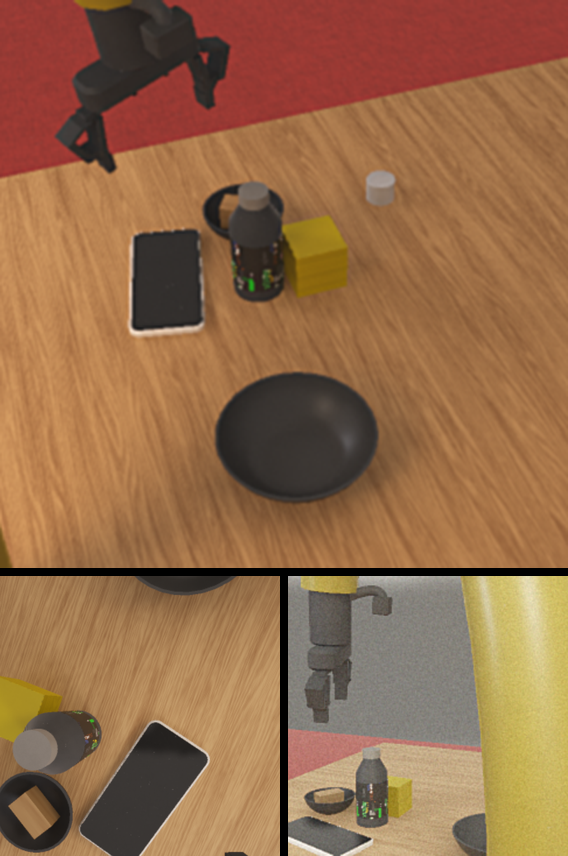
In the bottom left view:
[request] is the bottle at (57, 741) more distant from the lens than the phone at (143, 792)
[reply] Nope
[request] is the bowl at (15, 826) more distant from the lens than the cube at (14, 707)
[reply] Yep
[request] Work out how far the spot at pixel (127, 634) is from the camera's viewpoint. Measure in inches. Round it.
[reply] 13 in
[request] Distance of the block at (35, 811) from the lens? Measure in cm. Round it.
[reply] 31 cm
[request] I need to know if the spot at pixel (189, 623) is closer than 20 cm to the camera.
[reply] Nope
